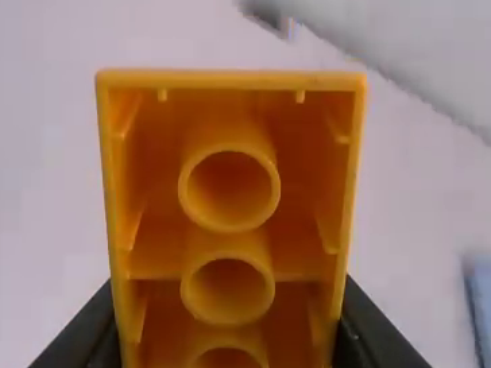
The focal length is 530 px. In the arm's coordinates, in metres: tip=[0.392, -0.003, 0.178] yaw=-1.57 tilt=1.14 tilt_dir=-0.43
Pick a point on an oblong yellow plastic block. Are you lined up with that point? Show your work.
Oblong yellow plastic block: at (232, 246)
Going straight down, the gripper lands at: (230, 299)
Error right in the picture ≈ -0.018 m
Error up in the picture ≈ 0.003 m
Picture right, in the arm's axes = (cos(yaw), sin(yaw)) = (cos(-1.57), sin(-1.57)) = (0.001, -1.000)
Picture up, in the arm's axes = (-sin(yaw), cos(yaw)) = (1.000, 0.001)
Move = error right · picture right + error up · picture up = -0.018 · (0.001, -1.000) + 0.003 · (1.000, 0.001) = (0.003, 0.018) m
Goal = tip + move = (0.392, -0.003) + (0.003, 0.018) = (0.395, 0.015) m
Distance to move = √(0.003² + 0.018²) = 0.018 m
Lined up (within 0.02 m)? 0.018 < 0.02, so yes
